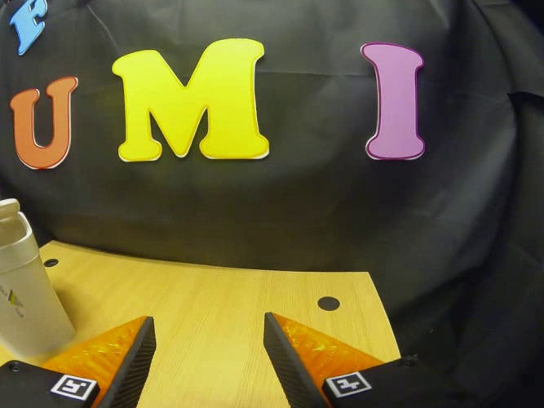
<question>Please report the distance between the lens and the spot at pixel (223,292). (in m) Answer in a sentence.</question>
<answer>The spot at pixel (223,292) has a depth from the camera of 0.594 meters.</answer>
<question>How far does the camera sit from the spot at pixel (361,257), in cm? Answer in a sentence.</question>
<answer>In this image, the depth of the spot at pixel (361,257) is roughly 65.5 centimeters.</answer>
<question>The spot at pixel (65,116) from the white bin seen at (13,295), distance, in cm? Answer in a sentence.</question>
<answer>The vector from the spot at pixel (65,116) to the white bin seen at (13,295) has a length of 53.8 centimeters.</answer>
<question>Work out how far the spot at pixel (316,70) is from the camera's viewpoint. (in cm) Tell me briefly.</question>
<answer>The spot at pixel (316,70) sits 46.7 centimeters from the camera.</answer>
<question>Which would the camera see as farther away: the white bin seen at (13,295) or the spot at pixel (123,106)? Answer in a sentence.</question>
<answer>From the camera's viewpoint, the farther of the white bin seen at (13,295) and the spot at pixel (123,106) is the spot at pixel (123,106).</answer>
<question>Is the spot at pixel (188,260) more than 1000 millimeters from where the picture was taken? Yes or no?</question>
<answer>No.</answer>
